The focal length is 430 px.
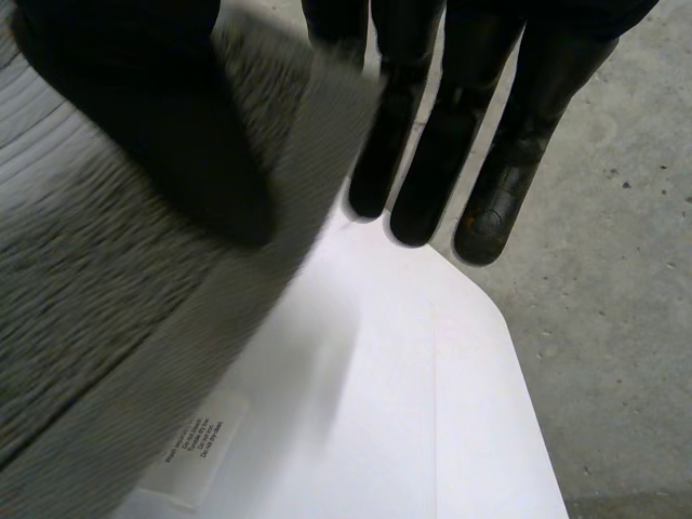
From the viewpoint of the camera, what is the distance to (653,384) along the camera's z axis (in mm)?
574

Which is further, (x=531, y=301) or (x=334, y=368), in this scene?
(x=531, y=301)

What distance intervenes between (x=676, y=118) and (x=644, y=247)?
150mm

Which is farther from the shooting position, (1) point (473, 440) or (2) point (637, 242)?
(2) point (637, 242)

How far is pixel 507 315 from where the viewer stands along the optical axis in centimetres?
58.7

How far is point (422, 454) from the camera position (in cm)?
23.5

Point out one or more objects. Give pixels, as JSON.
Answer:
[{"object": "white care label", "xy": [201, 443]}, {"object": "towel", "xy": [107, 302]}]

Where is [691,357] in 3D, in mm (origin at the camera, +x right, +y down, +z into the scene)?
(456, 132, 550)

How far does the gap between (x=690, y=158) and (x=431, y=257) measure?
308 mm

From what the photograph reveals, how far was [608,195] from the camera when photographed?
50.7 centimetres

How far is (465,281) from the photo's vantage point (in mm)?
547

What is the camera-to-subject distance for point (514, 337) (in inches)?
23.55

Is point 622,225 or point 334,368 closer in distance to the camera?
point 334,368

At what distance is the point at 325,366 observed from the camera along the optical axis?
241 millimetres

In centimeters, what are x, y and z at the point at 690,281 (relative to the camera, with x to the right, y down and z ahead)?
(42.7, 3.2, 51.8)

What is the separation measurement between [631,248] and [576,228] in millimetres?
69

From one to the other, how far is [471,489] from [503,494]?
33 millimetres

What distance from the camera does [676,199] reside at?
0.492 meters
